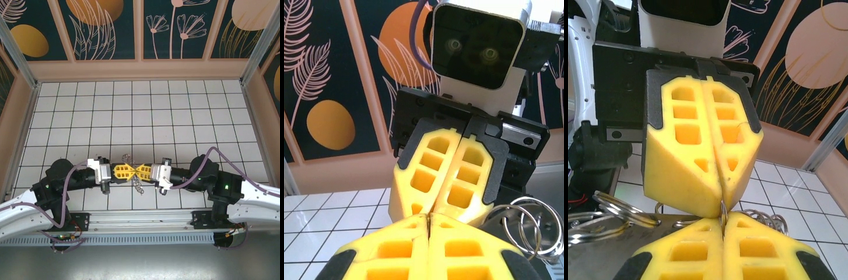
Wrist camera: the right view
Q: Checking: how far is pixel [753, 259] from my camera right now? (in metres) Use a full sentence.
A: Relative to the camera, pixel [753, 259] sits at a depth of 0.059 metres.
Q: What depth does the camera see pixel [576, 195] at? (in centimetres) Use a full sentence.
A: Pixel [576, 195] is at a depth of 41.8 centimetres.
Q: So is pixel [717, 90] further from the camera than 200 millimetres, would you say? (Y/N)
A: N.
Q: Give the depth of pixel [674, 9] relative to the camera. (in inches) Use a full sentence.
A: In camera coordinates, pixel [674, 9] has a depth of 4.8 inches.
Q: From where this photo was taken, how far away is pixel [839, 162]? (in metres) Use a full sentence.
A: The range from the camera to pixel [839, 162] is 0.843 metres.
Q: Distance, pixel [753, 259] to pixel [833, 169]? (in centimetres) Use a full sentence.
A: The distance from pixel [753, 259] to pixel [833, 169] is 93.4 centimetres.
